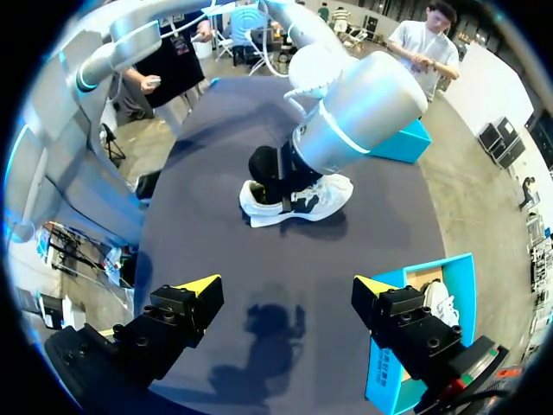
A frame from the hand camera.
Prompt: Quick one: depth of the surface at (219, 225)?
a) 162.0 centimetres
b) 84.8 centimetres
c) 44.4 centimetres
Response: c

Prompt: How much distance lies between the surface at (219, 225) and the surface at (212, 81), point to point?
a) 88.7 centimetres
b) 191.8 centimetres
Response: a

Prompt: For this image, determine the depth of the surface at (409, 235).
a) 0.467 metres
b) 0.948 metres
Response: a

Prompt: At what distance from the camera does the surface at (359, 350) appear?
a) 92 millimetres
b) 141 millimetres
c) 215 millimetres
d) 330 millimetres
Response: d

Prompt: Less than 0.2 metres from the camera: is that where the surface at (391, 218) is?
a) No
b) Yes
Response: a

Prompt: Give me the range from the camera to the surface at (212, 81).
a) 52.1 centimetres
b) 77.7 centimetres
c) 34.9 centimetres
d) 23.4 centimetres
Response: b

